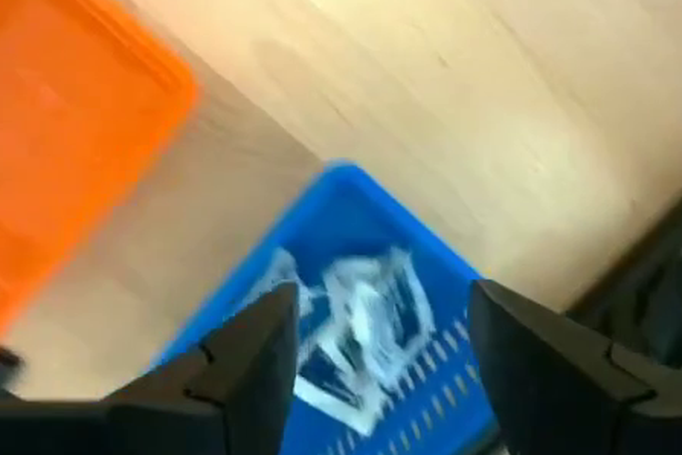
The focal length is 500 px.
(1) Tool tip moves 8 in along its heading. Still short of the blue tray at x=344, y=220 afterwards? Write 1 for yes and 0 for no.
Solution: 0
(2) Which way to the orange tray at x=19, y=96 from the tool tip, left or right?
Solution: Left.
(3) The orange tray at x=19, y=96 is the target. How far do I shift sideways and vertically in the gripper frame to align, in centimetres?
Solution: Left by 14.2 cm; up by 3.0 cm.
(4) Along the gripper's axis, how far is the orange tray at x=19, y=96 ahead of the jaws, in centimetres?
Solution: 11.4 cm.
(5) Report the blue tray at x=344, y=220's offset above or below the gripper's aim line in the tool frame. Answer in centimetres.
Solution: Down by 2.6 cm.
